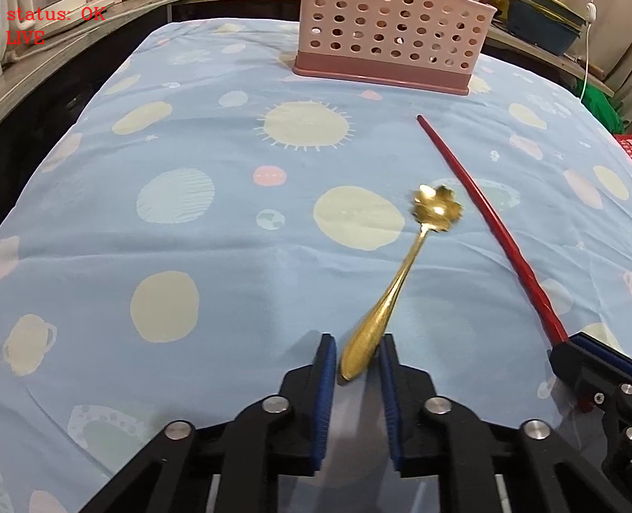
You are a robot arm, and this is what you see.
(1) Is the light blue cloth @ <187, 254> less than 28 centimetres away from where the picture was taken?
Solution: yes
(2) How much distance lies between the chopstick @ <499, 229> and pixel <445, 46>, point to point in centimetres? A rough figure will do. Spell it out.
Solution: twenty centimetres
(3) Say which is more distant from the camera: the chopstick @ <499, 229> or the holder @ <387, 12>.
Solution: the holder
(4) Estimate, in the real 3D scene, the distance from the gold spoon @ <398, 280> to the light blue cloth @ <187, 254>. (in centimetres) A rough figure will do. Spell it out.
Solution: ten centimetres
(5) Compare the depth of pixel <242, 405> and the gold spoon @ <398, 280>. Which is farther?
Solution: the gold spoon @ <398, 280>
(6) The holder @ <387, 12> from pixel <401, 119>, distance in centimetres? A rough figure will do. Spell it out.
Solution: eleven centimetres
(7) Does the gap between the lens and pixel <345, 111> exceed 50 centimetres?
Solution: no
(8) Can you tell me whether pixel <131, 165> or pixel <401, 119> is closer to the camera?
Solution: pixel <131, 165>
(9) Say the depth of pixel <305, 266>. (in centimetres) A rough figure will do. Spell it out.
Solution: fifteen centimetres
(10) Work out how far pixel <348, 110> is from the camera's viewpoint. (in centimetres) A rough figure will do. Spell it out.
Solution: twenty-four centimetres
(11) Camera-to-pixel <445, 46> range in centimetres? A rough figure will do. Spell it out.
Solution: twenty-five centimetres
